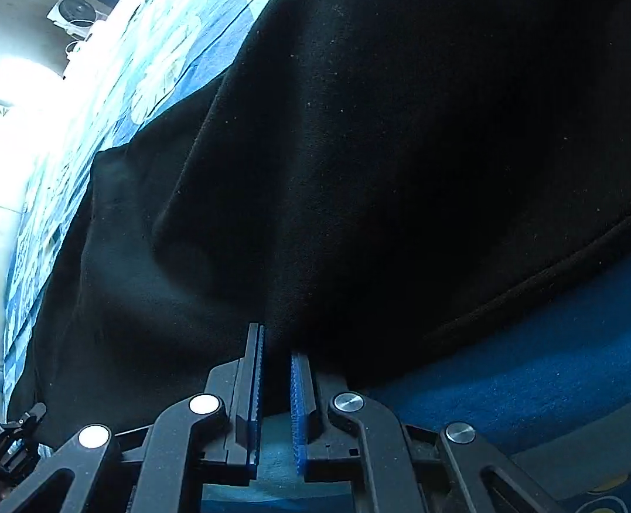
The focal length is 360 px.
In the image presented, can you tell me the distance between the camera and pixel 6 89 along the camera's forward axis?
112.0 centimetres

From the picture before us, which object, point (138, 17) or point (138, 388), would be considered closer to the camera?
point (138, 388)

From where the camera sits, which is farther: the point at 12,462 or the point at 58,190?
the point at 58,190

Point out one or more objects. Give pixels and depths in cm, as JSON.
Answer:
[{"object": "pants", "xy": [418, 116], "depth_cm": 9.4}]

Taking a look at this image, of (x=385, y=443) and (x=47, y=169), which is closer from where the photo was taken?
(x=385, y=443)

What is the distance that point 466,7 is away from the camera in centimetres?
8.4

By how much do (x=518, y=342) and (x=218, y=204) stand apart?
0.431 ft

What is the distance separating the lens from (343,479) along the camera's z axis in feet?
0.223

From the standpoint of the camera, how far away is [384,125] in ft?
0.331

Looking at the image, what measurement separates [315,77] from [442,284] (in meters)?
0.083

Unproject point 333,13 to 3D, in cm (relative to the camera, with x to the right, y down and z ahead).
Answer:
(0.9, -9.0, 11.2)

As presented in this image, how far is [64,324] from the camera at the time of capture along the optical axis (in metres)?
0.267

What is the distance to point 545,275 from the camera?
0.073 metres

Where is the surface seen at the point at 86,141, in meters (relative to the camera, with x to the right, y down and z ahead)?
(-0.388, -0.198, 0.500)

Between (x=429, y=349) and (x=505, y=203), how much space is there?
4.4 centimetres

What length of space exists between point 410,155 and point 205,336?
110 mm

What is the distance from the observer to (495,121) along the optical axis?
8.7 cm

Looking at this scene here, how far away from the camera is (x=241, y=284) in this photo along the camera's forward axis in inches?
5.70
